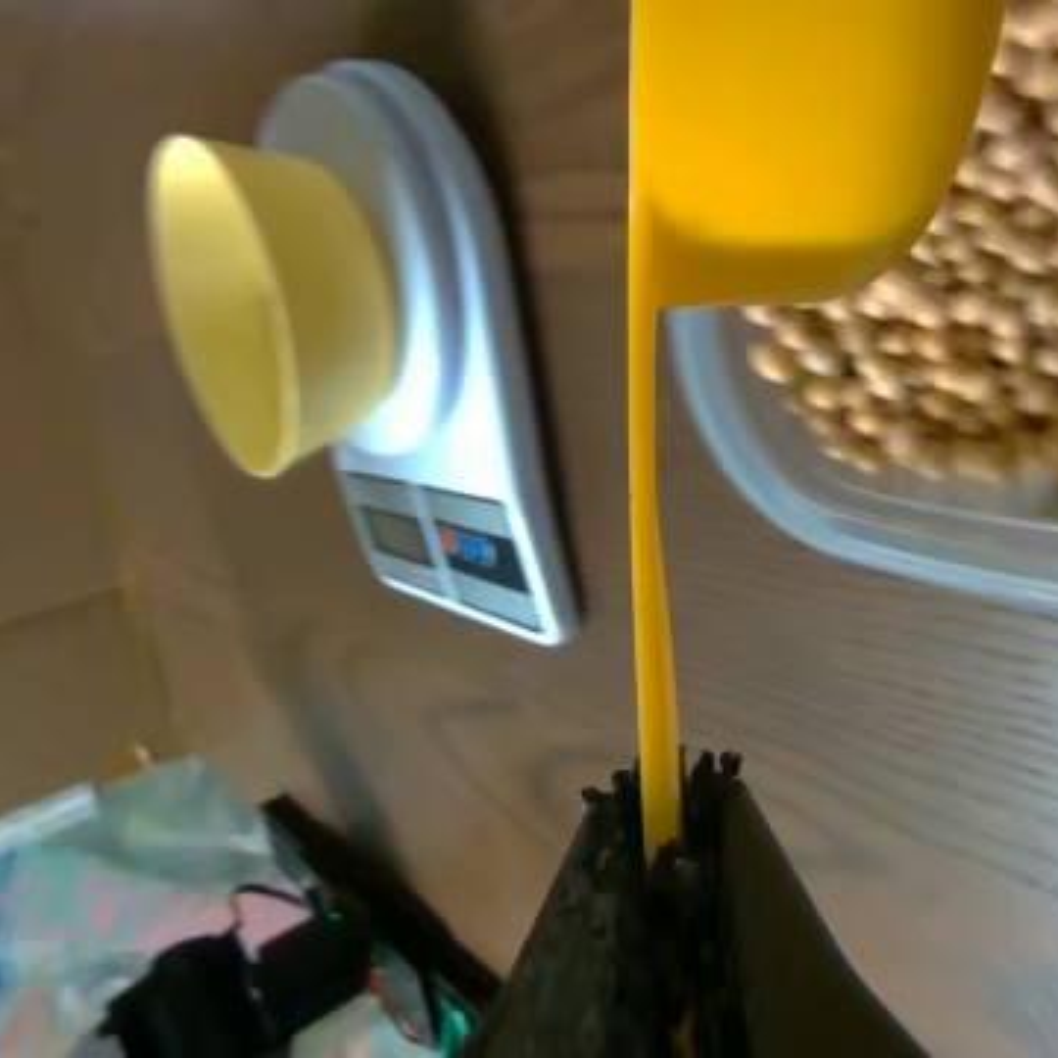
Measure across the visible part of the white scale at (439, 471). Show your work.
Real size ≈ 21.7 cm
Edge pixels: (351, 62), (480, 621)
Size in pixels = √((480 - 351)² + (621 - 62)²) = 574 px
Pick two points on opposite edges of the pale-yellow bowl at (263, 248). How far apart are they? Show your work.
Real size ≈ 10.0 cm
Edge pixels: (246, 148), (308, 454)
Size in pixels = √((308 - 246)² + (454 - 148)²) = 312 px
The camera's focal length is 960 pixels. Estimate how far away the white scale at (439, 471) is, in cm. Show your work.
Distance = focal length × real size / size in pixels = 960 × 21.7 / 574 = 36.3 cm
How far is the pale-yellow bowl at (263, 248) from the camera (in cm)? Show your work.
Distance = focal length × real size / size in pixels = 960 × 10.0 / 312 = 30.8 cm
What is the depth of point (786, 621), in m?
0.285
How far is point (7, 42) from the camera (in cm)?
81.4
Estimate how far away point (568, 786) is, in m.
0.415
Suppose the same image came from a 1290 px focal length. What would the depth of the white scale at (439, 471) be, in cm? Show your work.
Distance = focal length × real size / size in pixels = 1290 × 21.7 / 574 = 48.8 cm
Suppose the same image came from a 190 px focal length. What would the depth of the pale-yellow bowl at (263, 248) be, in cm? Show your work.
Distance = focal length × real size / size in pixels = 190 × 10.0 / 312 = 6.1 cm
